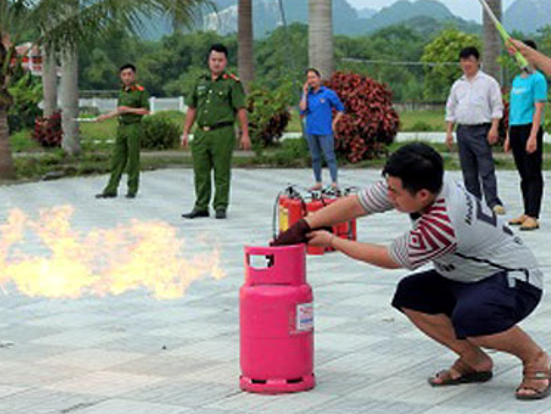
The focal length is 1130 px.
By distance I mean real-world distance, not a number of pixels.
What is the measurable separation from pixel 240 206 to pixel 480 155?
4139 millimetres

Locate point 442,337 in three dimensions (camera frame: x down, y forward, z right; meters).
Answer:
(0.62, 5.36, 0.79)

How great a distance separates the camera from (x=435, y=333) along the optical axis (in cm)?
538

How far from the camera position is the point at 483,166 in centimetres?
1161

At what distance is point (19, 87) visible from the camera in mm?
37166

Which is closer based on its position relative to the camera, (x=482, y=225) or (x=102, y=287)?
(x=482, y=225)

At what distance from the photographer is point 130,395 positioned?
5418 millimetres

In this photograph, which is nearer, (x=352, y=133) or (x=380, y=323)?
(x=380, y=323)

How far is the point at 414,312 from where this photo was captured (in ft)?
17.7

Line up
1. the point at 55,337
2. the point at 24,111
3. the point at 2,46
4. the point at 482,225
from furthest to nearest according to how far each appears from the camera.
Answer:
the point at 24,111
the point at 2,46
the point at 55,337
the point at 482,225

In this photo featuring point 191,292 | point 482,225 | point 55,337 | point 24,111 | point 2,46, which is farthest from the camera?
point 24,111

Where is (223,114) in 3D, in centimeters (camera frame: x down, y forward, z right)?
(-105, 1288, -58)

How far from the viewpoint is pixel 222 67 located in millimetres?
12819

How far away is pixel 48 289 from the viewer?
28.3 feet

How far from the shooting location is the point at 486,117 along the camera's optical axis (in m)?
11.5

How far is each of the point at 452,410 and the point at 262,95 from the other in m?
19.4

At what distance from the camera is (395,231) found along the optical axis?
1153 centimetres

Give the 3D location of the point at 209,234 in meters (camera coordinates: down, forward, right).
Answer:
(0.28, 11.66, -0.68)

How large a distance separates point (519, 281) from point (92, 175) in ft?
56.5

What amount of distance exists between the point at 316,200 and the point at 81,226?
379 cm

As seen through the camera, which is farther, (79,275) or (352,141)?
(352,141)

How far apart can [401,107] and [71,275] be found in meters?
54.1

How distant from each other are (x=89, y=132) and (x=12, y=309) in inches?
1461
